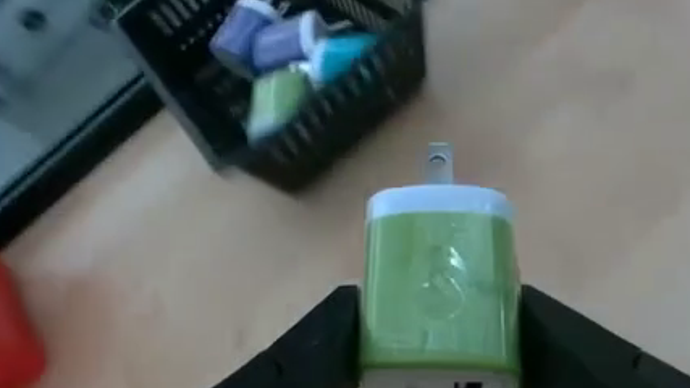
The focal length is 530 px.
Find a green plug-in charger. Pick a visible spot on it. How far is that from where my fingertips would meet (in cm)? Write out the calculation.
Where the fingertips would meet: pixel (429, 305), depth ≈ 11.0 cm
Green plug-in charger: pixel (438, 354), depth ≈ 8.0 cm
Ahead = object depth - fingertip depth = 8.0 - 11.0 = -3.0 cm
Right of the fingertips ≈ -0.1 cm
Down from the fingertips ≈ 0.3 cm
Straight-line distance = √(ahead² + right² + down²) = √((-3.0)² + (-0.1)² + 0.3²) = 3.0 cm
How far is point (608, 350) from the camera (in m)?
0.076
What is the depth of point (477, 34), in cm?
25.2
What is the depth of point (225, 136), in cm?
25.7
